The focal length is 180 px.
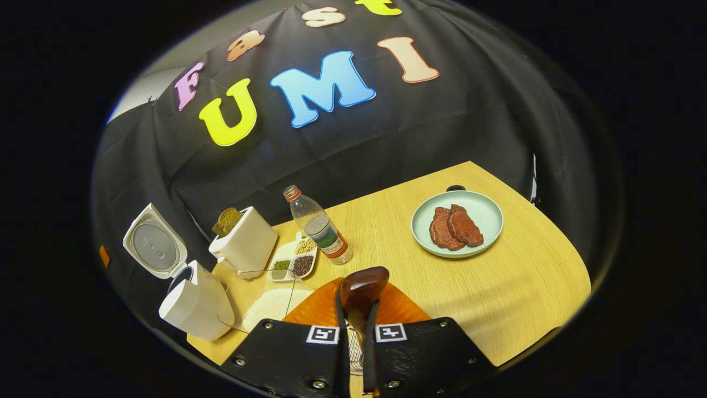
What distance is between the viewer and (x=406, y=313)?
0.082 meters

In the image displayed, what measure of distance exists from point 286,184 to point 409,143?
528 mm

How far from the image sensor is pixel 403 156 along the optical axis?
648 millimetres

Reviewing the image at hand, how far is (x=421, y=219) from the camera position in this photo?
1.245 feet

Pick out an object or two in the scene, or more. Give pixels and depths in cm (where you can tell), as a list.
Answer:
- wooden spoon [362, 290]: 8.7 cm
- rice cooker [195, 302]
- pale green plate [487, 213]: 30.7 cm
- table [514, 288]
- plastic bottle [319, 227]: 32.8 cm

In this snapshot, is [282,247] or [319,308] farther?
[282,247]

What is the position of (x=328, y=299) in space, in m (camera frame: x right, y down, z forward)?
(-0.017, 0.074, 0.099)

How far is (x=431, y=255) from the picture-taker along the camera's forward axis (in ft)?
0.986

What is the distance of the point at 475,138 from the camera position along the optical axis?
1.899 ft

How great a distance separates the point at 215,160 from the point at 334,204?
63.0cm

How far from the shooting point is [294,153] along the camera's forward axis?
0.657 metres

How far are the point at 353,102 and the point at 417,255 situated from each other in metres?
0.590

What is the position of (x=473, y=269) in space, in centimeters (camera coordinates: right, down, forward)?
(20.2, 13.3, 23.2)

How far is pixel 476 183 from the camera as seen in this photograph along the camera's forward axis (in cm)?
41.5

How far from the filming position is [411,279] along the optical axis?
27.6 cm

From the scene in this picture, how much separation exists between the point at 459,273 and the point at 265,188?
770mm

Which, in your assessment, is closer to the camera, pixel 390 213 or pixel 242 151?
pixel 390 213

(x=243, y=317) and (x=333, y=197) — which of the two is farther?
(x=333, y=197)
